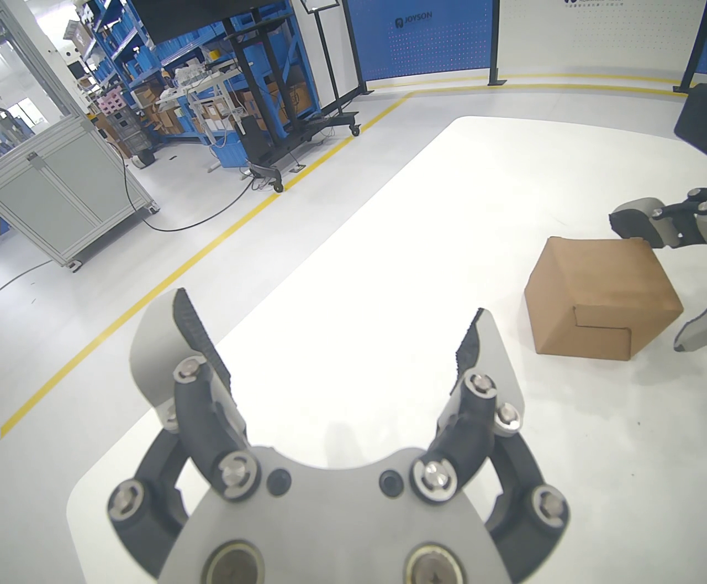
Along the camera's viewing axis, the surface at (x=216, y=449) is 2.6 inches out.
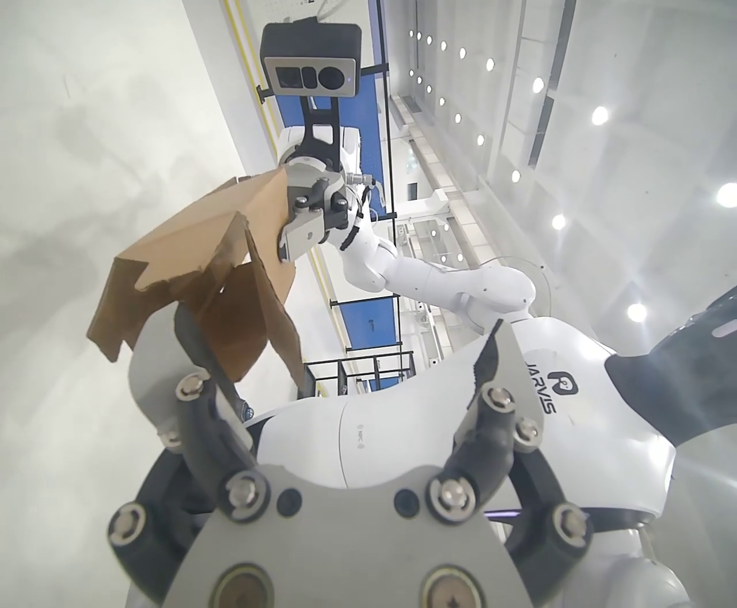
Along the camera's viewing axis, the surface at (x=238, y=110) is 79.2 inches out.
